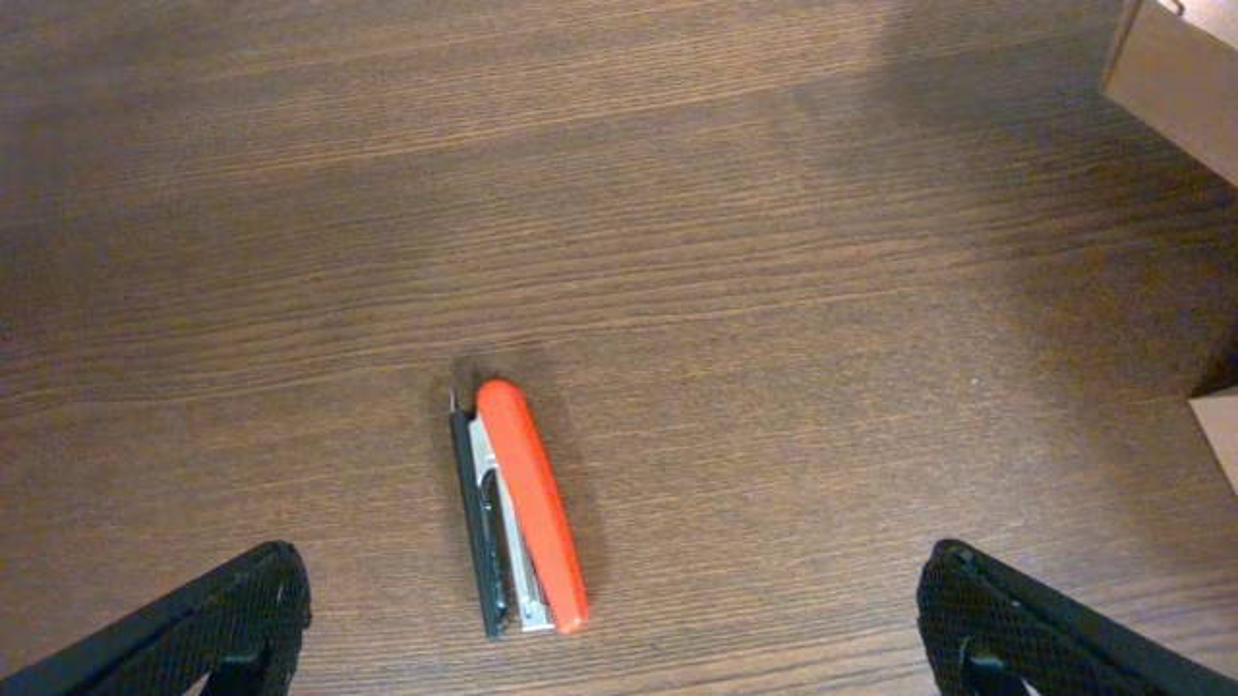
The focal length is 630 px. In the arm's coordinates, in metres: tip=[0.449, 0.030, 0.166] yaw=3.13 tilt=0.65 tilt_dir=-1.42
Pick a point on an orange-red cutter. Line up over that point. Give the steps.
Orange-red cutter: at (509, 492)
Where the gripper would land: (667, 503)
Error right in the image ≈ -0.063 m
Error up in the image ≈ 0.005 m
Image right, in the arm's axes = (cos(yaw), sin(yaw)) = (cos(3.13), sin(3.13)) = (-1.000, 0.012)
Image up, in the arm's axes = (-sin(yaw), cos(yaw)) = (-0.012, -1.000)
Move = error right * image right + error up * image up = -0.063 * (-1.000, 0.012) + 0.005 * (-0.012, -1.000) = (0.063, -0.006) m
New position = tip + move = (0.449, 0.030) + (0.063, -0.006) = (0.512, 0.024) m
Distance to move = sqrt(0.063^2 + (-0.006)^2) = 0.063 m
Already lined up (within 0.02 m)? 0.063 >= 0.02, so no
